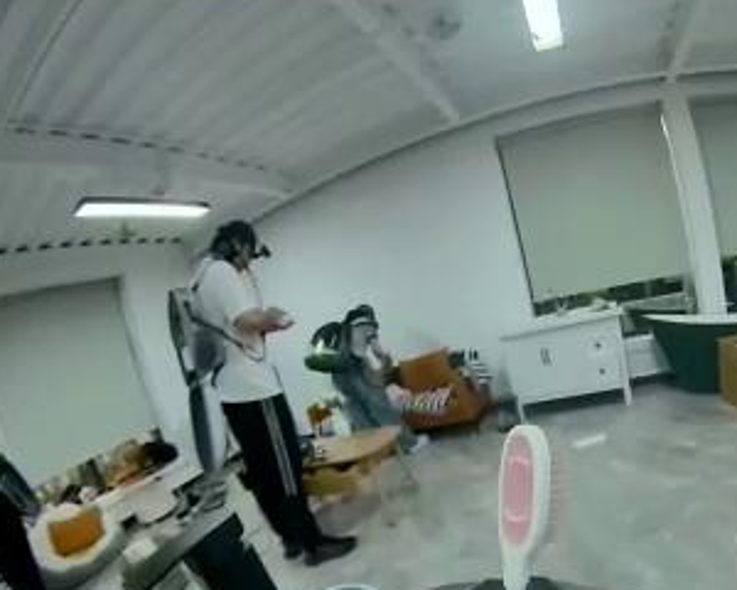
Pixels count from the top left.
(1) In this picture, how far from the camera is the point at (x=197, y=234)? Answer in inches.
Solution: The depth is 197.2 in.
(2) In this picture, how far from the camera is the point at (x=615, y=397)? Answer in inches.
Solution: The depth is 97.8 in.
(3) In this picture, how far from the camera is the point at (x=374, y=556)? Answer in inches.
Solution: The depth is 62.0 in.
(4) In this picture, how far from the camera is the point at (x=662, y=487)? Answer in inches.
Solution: The depth is 45.4 in.
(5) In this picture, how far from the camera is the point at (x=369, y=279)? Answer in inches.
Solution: The depth is 156.3 in.
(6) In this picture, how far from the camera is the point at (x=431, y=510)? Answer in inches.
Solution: The depth is 72.7 in.
